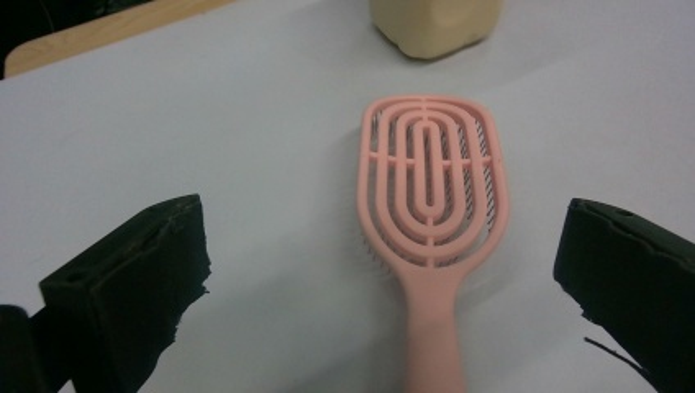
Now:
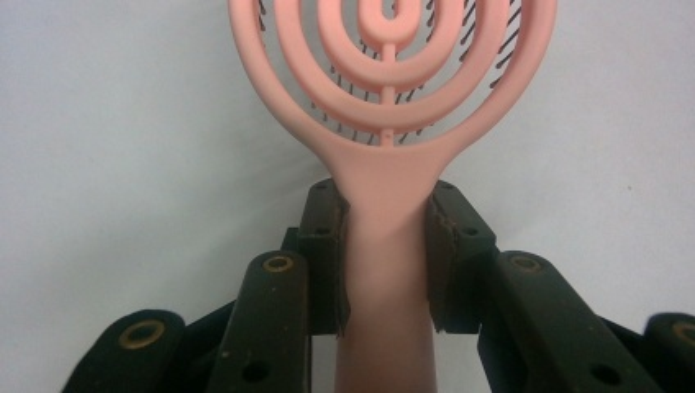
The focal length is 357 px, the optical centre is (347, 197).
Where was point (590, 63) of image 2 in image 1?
[554, 153]
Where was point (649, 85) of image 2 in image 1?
[600, 169]
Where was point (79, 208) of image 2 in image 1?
hidden
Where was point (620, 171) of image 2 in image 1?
hidden
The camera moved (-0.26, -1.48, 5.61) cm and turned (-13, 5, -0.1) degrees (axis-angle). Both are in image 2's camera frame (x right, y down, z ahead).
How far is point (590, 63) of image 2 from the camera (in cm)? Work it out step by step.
Match in image 1: (554, 153)
Lens distortion: small
Corrected for the turn = (554, 153) rotated by (13, -5, 0.1) degrees = (524, 71)
Shift in x = 524 - 590 = -66 px
Pixels from centre = 524 - 347 = 177 px
Depth = (focal length * move right - pixels from centre * move ahead) / shift = (357 * (-0.26) - 177 * 5.61) / (-66) = (-92.82 - 992.97) / (-66) = -1085.79 / (-66) = 16.5 cm
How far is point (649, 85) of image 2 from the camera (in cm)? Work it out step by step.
Match in image 1: (600, 169)
Lens distortion: small
Corrected for the turn = (600, 169) rotated by (13, -5, 0.1) degrees = (565, 89)
Shift in x = 565 - 649 = -84 px
Pixels from centre = 565 - 347 = 218 px
Depth = (focal length * move right - pixels from centre * move ahead) / shift = (357 * (-0.26) - 218 * 5.61) / (-84) = (-92.82 - 1222.98) / (-84) = -1315.8 / (-84) = 15.7 cm
